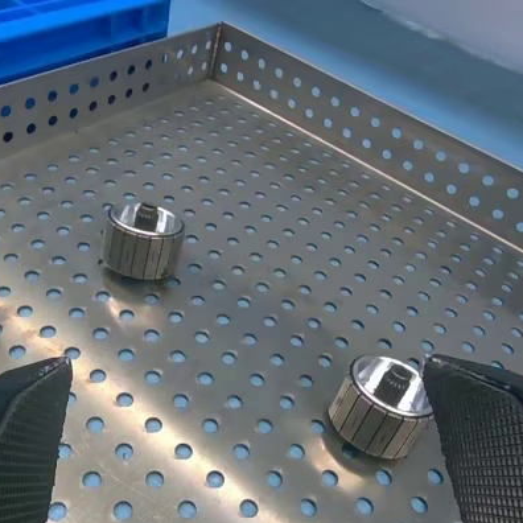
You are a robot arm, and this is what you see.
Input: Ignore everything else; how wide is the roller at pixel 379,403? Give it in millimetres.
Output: 33 millimetres
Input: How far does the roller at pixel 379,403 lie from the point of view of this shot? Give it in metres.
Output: 0.198 metres
